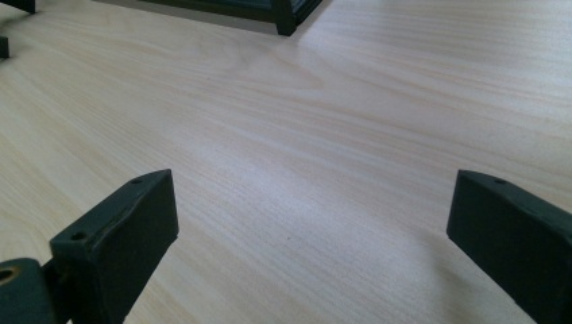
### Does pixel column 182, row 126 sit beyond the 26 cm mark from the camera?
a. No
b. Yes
a

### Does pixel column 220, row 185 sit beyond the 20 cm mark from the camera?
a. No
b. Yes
a

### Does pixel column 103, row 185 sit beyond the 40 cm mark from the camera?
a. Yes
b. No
b

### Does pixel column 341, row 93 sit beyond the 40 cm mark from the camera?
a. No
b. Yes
a

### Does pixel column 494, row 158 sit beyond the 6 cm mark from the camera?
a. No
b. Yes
b

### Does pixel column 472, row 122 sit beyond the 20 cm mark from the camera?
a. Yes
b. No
b

